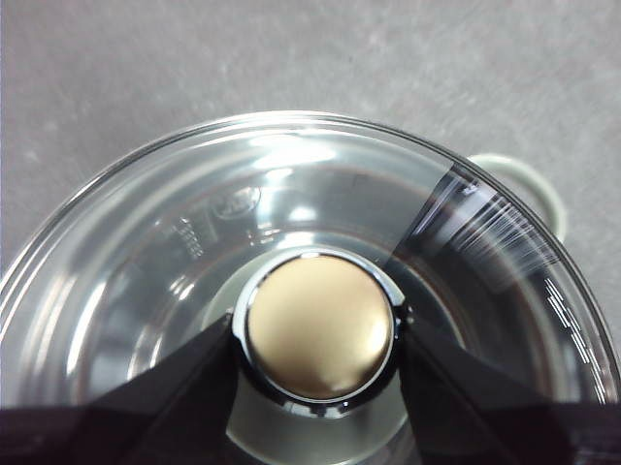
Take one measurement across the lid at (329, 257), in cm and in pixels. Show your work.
Real size ≈ 22.7 cm
Opposite edges: (16, 260), (566, 256)
Size in the image = √((566 − 16)² + (260 − 256)²) = 550 px
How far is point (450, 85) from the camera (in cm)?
43.2
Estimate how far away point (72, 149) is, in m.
0.377
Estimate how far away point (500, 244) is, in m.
0.208
